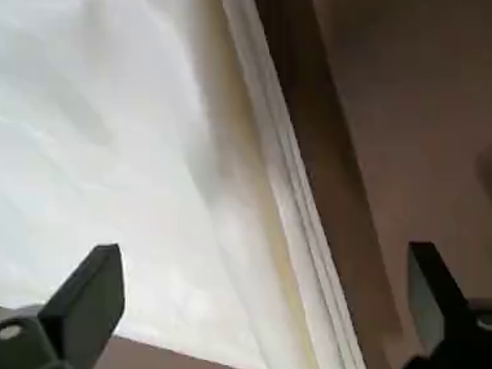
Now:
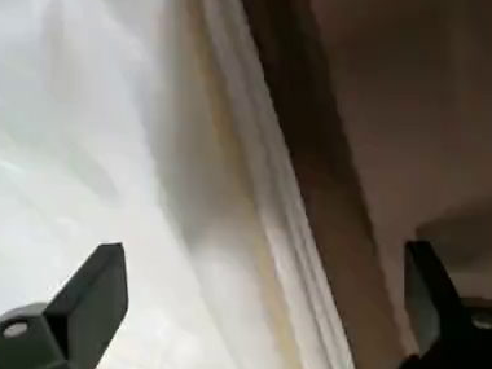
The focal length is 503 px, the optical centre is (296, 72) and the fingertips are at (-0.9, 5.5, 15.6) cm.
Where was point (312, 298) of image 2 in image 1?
[312, 251]
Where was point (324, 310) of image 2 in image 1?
[322, 260]
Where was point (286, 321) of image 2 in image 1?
[290, 270]
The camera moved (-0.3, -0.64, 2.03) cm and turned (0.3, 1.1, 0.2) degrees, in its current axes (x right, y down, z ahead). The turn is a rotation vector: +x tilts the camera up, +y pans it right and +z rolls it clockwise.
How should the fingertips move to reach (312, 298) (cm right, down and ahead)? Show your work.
In image 1: (312, 251)
Lens distortion: small
Corrected for the turn = (312, 251) rotated by (-0.3, -1.1, -0.2) degrees = (303, 254)
Disparity in y = 254 - 298 = -44 px
Pixels from centre = 254 - 72 = 182 px
Depth = (focal length * move down - pixels from centre * move ahead) / disparity = (503 * (-0.64) - 182 * 2.03) / (-44) = (-321.92 - 369.46) / (-44) = -691.38 / (-44) = 15.7 cm
Right of the camera = (x - centre x) * depth / focal length = (312 - 296) * 15.7 / 503 = 0.5 cm
Down from the camera = (y - centre y) * depth / focal length = (298 - 72) * 15.7 / 503 = 7.1 cm
Offset = (right, down, depth) - fingertips = (0.5, 7.1, 15.7) - (-0.9, 5.5, 15.6) = (1.4, 1.6, 0.1) cm
Between the fingers? maybe
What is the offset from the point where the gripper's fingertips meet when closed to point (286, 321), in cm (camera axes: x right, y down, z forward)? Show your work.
In image 1: (290, 270)
Lens distortion: small
Corrected for the turn = (290, 270) rotated by (-0.3, -1.1, -0.2) degrees = (281, 273)
Disparity in y = 273 - 321 = -48 px
Pixels from centre = 273 - 72 = 201 px
Depth = (focal length * move down - pixels from centre * move ahead) / disparity = (503 * (-0.64) - 201 * 2.03) / (-48) = (-321.92 - 408.03) / (-48) = -729.95 / (-48) = 15.2 cm
Right of the camera = (x - centre x) * depth / focal length = (286 - 296) * 15.2 / 503 = -0.3 cm
Down from the camera = (y - centre y) * depth / focal length = (321 - 72) * 15.2 / 503 = 7.5 cm
Offset = (right, down, depth) - fingertips = (-0.3, 7.5, 15.2) - (-0.9, 5.5, 15.6) = (0.6, 2.0, -0.4) cm
Between the fingers? no
